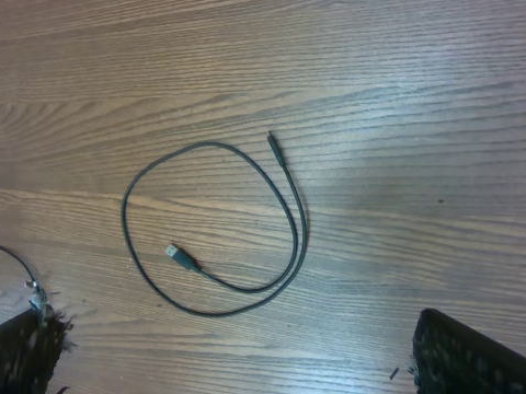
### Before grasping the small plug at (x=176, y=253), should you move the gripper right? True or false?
False.

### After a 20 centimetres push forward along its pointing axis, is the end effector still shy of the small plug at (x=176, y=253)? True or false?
True.

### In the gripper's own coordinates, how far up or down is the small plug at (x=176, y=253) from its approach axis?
Down by 17.0 centimetres.

